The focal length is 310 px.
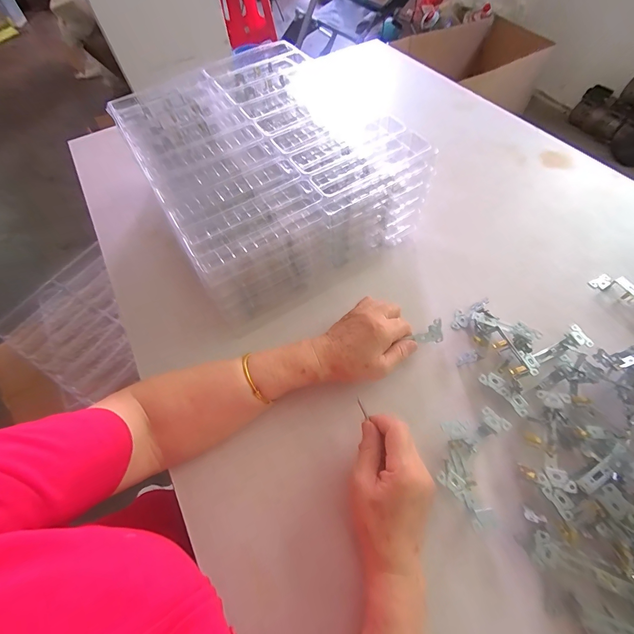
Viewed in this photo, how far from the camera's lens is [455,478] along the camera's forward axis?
0.34m

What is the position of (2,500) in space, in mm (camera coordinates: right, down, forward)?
(-201, 117, 201)

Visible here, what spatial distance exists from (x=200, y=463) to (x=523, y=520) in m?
0.36

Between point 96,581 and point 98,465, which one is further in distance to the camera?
point 98,465

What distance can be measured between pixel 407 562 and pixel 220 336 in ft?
1.14

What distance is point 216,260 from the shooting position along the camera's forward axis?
0.37 m

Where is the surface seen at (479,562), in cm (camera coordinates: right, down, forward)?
(16.5, 24.9, 31.9)

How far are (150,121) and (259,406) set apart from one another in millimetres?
495

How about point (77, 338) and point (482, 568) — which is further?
point (77, 338)

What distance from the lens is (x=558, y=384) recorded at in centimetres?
40.1

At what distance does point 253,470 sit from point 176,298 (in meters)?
0.28

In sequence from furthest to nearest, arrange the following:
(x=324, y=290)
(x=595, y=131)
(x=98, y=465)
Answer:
1. (x=595, y=131)
2. (x=324, y=290)
3. (x=98, y=465)

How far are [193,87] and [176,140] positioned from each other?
0.351 ft

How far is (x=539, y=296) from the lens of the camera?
1.568ft

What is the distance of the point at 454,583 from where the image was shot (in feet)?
1.03

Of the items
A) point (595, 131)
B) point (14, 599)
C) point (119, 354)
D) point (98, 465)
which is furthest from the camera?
point (595, 131)

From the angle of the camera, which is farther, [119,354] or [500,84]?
[500,84]

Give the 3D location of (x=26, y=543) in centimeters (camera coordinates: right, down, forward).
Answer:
(-17.6, 13.7, 19.1)

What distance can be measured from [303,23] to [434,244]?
2546mm

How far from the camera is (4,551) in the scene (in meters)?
0.18

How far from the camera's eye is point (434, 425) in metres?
0.39

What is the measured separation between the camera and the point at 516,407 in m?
0.37

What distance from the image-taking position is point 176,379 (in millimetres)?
356
